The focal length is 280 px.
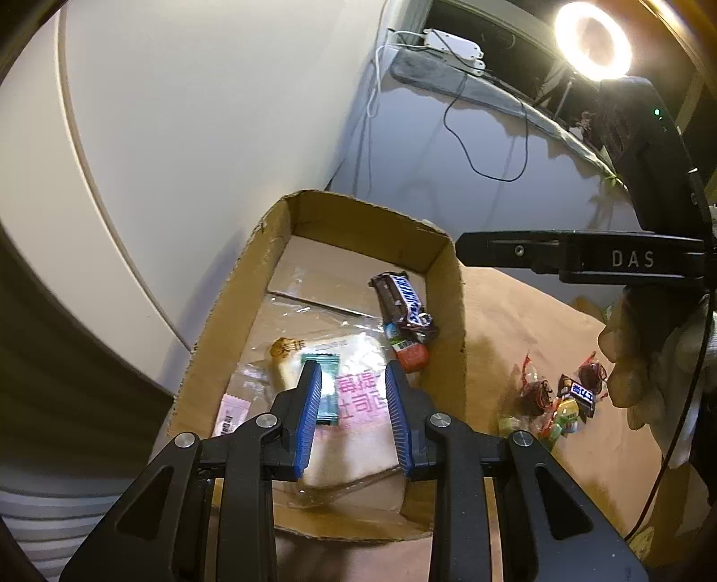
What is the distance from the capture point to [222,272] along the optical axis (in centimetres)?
22.7

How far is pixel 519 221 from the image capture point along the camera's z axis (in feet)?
2.183

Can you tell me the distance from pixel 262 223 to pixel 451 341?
181 mm

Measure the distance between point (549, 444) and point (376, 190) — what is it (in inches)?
28.05

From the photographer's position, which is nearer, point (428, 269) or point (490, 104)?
point (428, 269)

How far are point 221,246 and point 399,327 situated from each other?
6.50 inches

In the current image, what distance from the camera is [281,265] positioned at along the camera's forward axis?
10.28 inches

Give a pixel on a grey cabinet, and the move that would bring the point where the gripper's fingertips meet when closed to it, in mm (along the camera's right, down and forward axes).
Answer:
(448, 147), offset (236, -405, 440)

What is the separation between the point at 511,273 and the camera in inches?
32.17

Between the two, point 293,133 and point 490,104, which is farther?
point 490,104

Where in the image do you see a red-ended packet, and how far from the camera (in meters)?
(410, 354), 0.223 meters

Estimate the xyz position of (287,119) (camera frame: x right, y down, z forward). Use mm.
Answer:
(-66, -183, 231)

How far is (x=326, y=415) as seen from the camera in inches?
6.20

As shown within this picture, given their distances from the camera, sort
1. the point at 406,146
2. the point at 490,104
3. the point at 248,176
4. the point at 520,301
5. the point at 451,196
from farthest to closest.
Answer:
1. the point at 451,196
2. the point at 406,146
3. the point at 490,104
4. the point at 520,301
5. the point at 248,176

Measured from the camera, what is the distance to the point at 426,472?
6.2 centimetres

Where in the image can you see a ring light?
[592, 40]

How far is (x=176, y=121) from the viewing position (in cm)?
9.6

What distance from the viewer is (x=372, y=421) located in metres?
0.165

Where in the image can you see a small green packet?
(326, 393)

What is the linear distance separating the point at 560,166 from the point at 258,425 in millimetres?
794

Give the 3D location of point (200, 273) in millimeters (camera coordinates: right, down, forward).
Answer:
(-117, -20, 189)

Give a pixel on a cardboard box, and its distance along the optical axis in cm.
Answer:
[448, 286], 24.2 cm
